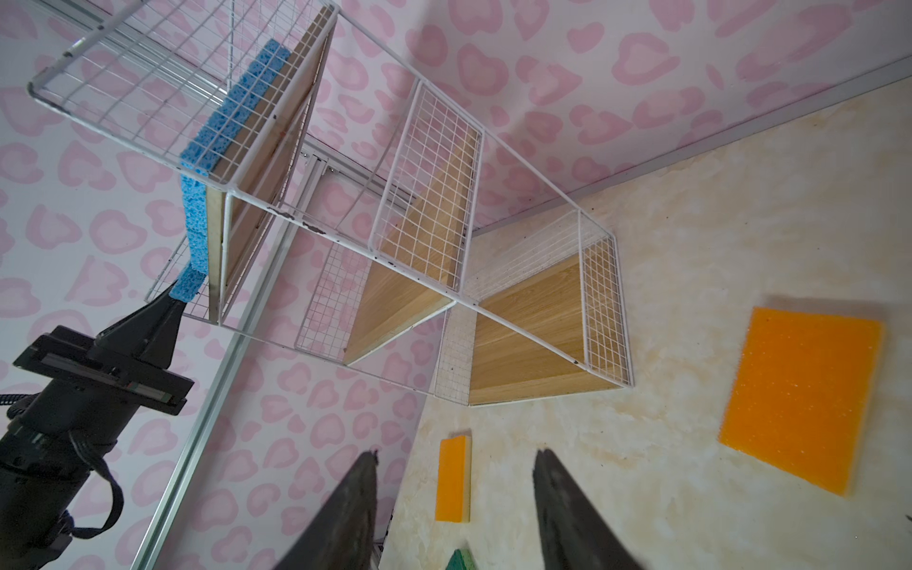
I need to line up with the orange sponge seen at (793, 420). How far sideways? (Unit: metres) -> right 0.253 metres
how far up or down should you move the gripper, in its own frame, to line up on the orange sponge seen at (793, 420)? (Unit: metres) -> down 0.100 metres
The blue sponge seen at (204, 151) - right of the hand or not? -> nope
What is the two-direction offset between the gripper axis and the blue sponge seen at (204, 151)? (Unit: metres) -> left 0.135 metres and up 0.071 metres
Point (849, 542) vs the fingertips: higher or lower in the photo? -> lower
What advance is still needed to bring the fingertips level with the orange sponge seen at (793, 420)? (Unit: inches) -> 4.1 inches
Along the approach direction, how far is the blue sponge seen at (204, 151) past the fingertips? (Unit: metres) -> 0.127 metres
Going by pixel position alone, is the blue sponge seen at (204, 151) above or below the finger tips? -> above
